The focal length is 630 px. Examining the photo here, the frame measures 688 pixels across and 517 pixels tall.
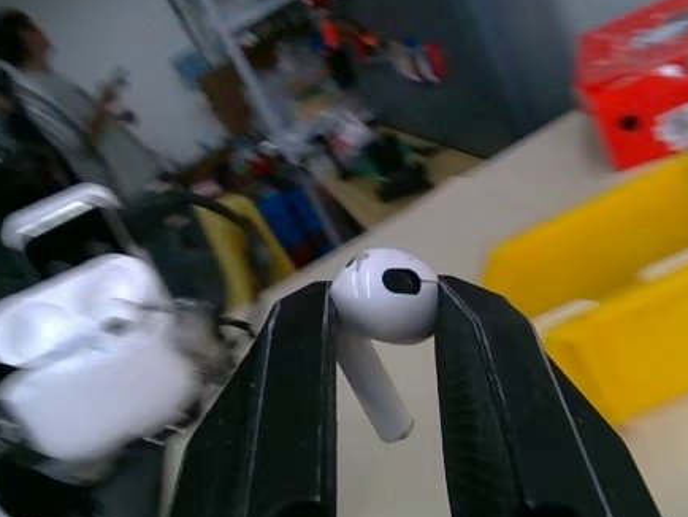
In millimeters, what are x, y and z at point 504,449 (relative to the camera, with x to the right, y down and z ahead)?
(16, 19, 64)

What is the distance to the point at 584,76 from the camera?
616 millimetres

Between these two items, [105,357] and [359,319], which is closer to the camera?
[359,319]

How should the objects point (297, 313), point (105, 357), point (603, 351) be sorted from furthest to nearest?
1. point (603, 351)
2. point (105, 357)
3. point (297, 313)

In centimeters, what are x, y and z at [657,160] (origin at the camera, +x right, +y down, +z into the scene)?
(29.8, -9.3, 59.1)

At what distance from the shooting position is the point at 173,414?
0.18 m

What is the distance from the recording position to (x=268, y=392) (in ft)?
0.23

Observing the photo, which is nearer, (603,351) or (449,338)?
(449,338)

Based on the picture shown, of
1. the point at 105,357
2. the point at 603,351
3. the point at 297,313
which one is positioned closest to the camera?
the point at 297,313

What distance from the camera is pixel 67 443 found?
0.559 ft

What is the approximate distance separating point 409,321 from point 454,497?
0.097 ft

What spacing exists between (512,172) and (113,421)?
654 mm

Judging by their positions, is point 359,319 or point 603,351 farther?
point 603,351

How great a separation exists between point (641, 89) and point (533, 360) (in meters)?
0.57

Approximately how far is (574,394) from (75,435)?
0.476ft

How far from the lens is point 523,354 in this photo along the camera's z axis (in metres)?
0.07

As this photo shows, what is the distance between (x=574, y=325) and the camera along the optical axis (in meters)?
0.31

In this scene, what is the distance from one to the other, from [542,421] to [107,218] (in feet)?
0.77

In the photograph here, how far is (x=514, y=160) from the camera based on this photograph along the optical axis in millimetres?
772

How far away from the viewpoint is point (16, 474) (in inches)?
13.22

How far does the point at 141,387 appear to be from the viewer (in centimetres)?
17.2

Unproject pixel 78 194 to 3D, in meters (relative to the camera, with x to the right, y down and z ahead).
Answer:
(-0.113, -0.028, 0.263)

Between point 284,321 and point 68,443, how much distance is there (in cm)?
11.9
